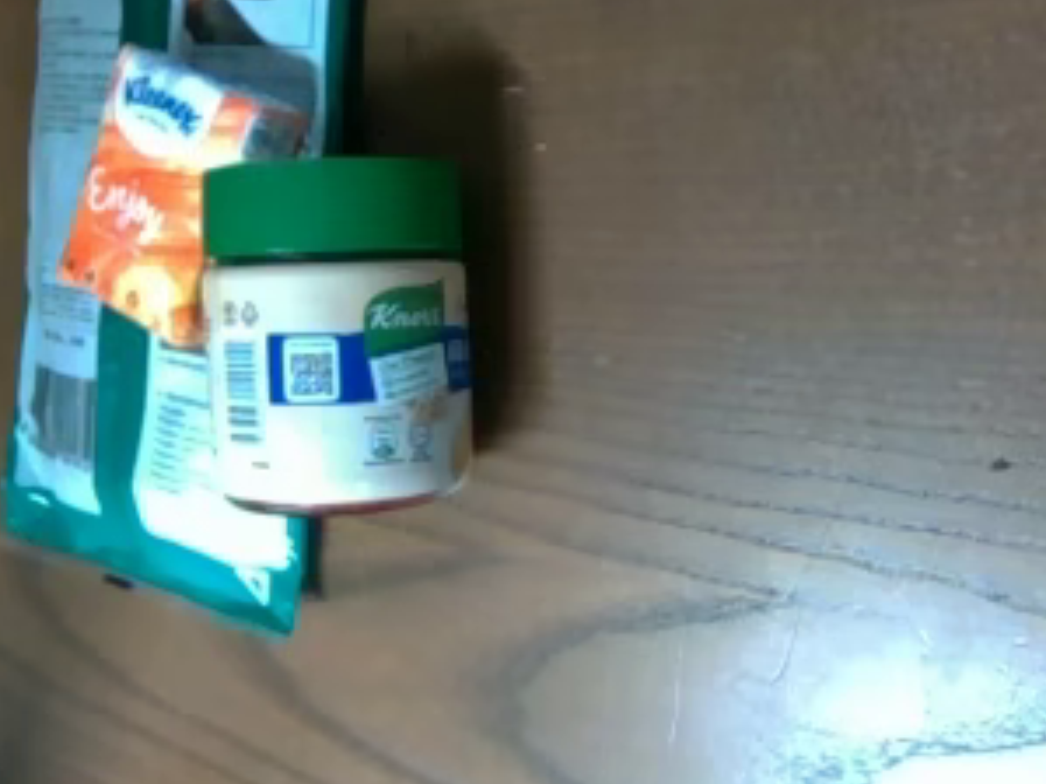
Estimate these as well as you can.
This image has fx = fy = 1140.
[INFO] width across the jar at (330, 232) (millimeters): 62
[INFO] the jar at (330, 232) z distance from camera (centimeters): 26.4
